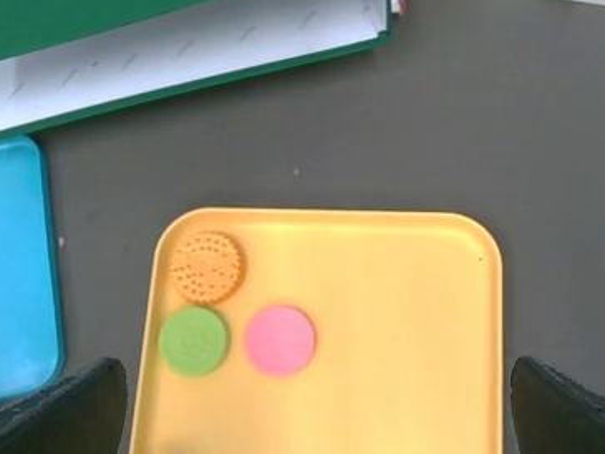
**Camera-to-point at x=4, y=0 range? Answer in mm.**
403 millimeters from the camera.

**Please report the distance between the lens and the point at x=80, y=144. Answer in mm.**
The camera is 476 millimeters from the point at x=80, y=144.

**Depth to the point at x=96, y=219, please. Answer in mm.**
455 millimeters or so.

